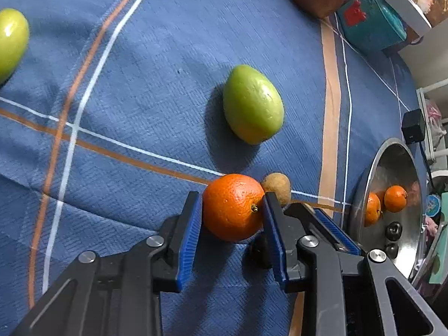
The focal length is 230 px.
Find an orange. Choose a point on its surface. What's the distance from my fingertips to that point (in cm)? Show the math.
Where the fingertips would meet: at (228, 197), depth ≈ 13.1 cm
Orange: at (232, 198), depth ≈ 11.6 cm
Forward = object depth − fingertip depth = 11.6 − 13.1 = -1.5 cm
Right of the fingertips ≈ 0.2 cm
Down from the fingertips ≈ -0.3 cm
Total distance = √(forward² + right² + down²) = √((-1.5)² + 0.2² + (-0.3)²) = 1.5 cm
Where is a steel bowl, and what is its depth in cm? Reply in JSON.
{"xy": [392, 166], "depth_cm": 26.8}
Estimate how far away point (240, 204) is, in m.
0.115
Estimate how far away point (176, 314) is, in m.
0.114
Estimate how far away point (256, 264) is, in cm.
14.7
